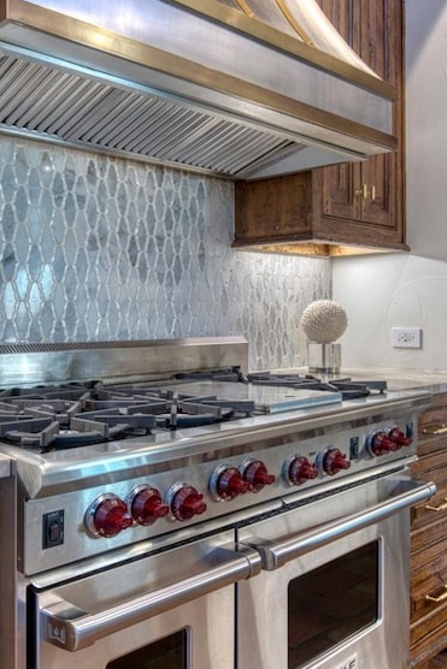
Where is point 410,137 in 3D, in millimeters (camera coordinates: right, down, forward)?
(755, -801, 2741)

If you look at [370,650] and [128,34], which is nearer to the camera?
[128,34]

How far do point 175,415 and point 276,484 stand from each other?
1.06 feet

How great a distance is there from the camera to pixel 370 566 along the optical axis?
6.18 feet

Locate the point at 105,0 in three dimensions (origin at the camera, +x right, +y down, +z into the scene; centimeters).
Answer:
(-23, -66, 128)

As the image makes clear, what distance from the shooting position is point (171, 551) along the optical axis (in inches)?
50.8

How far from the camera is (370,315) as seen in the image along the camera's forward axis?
2.86 meters

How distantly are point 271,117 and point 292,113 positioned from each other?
0.17 ft

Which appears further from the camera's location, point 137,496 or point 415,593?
point 415,593

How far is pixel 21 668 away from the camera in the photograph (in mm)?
1069

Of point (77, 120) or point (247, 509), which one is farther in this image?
point (77, 120)

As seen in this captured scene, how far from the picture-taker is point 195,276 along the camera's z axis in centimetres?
231

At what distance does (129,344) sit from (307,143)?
795 millimetres

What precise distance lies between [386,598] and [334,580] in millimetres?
288

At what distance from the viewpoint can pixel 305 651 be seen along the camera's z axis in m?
1.64

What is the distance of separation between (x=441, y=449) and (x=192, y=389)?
95 cm

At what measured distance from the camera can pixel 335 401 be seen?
1708 mm

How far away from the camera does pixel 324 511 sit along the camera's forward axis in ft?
5.53

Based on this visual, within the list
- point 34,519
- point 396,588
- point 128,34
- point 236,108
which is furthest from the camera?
point 396,588

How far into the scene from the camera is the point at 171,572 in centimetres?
129

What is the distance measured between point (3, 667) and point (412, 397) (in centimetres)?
132

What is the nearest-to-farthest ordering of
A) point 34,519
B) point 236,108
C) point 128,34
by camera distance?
1. point 34,519
2. point 128,34
3. point 236,108

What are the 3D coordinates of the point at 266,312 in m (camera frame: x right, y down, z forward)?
(0.17, -0.09, 2.61)
